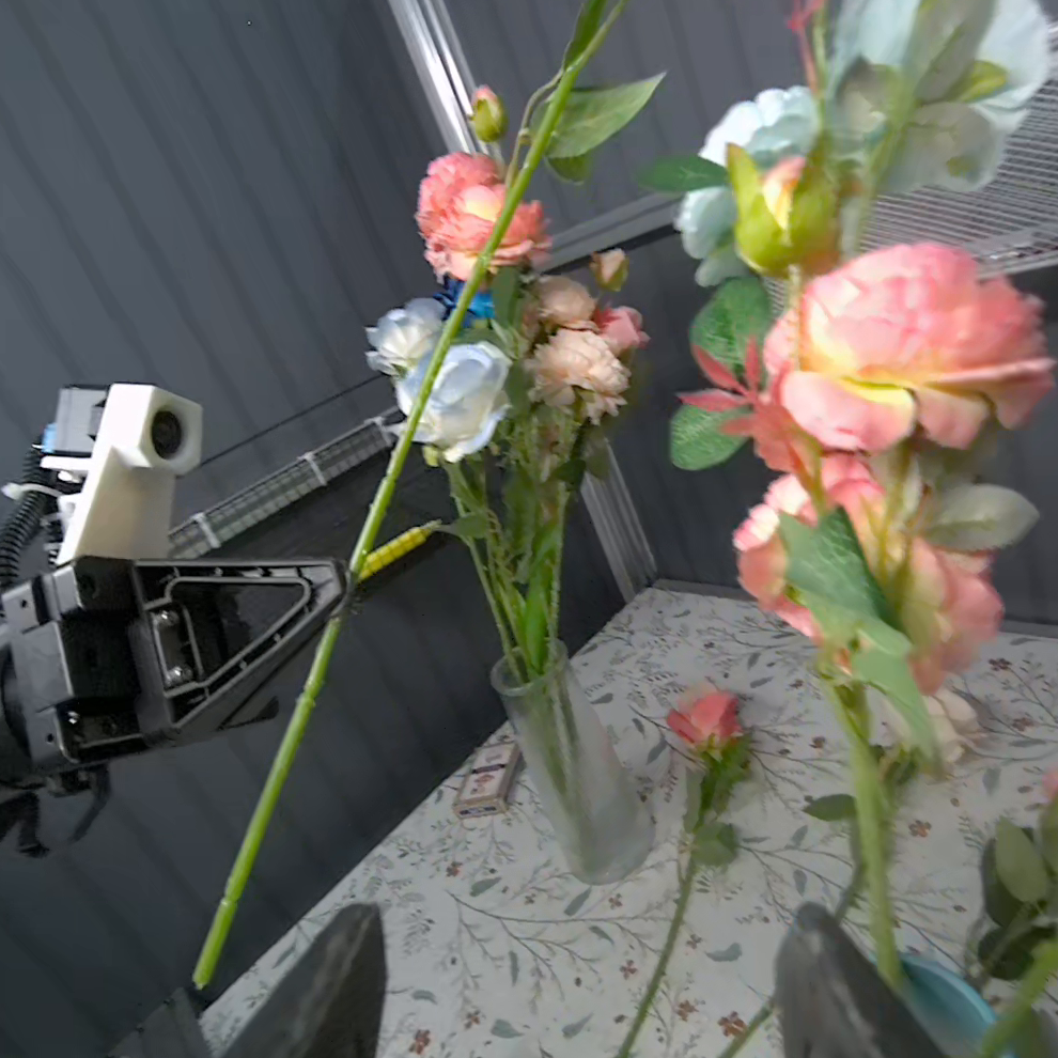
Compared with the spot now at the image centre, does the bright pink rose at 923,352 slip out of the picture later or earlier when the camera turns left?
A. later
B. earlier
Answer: B.
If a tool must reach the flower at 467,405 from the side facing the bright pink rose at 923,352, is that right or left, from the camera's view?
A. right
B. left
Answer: A.
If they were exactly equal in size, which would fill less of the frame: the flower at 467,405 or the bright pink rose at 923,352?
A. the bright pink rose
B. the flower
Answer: B.
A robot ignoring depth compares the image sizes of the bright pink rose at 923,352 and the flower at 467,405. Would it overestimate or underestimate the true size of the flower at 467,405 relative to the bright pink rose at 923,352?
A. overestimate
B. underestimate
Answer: B.
